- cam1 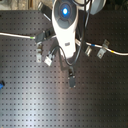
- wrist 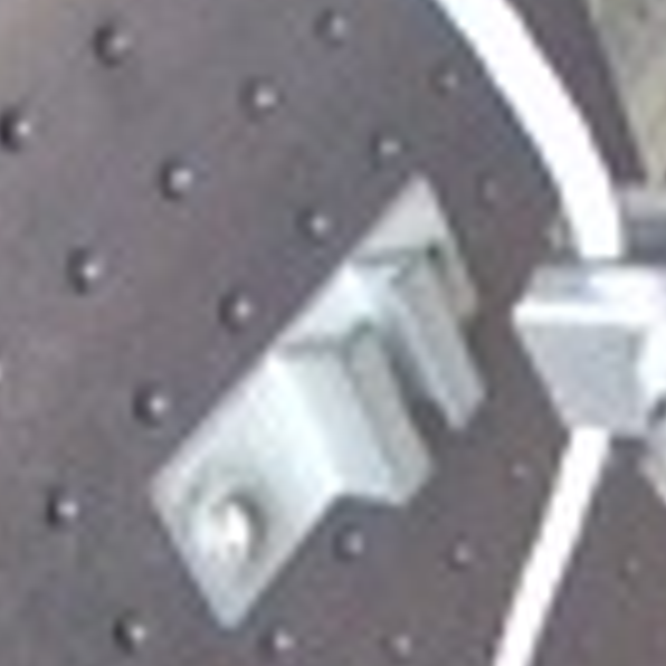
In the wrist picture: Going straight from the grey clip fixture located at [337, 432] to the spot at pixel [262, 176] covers 5 cm.
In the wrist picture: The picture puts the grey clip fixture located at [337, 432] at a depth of 21 cm.
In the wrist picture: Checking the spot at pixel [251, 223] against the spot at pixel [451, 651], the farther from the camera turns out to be the spot at pixel [451, 651].
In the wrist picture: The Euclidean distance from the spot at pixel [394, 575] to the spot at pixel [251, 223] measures 7 cm.
